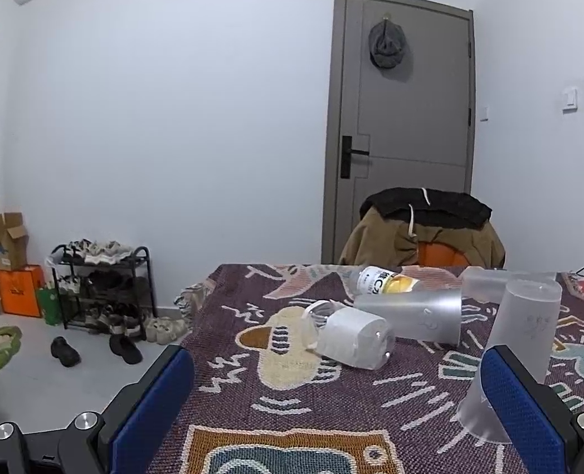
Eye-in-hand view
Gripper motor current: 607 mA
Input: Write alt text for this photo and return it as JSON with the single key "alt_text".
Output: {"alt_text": "A robot gripper facing a table covered with a patterned cloth, with plastic cups and a bottle on it, and a closed door and a shoe rack in the background."}
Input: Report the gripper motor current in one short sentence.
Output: The gripper motor current is 607 mA.
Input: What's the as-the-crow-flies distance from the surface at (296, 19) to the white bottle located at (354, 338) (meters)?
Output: 1.88
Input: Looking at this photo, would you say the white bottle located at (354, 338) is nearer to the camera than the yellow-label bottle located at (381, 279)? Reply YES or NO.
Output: YES
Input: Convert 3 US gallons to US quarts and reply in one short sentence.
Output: 3 US gallons equal 12 US quarts.
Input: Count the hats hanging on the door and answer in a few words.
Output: Just one hat
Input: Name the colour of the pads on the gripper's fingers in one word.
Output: Blue
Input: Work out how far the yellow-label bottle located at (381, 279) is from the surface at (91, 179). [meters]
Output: 1.94
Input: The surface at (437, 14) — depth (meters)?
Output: 1.64
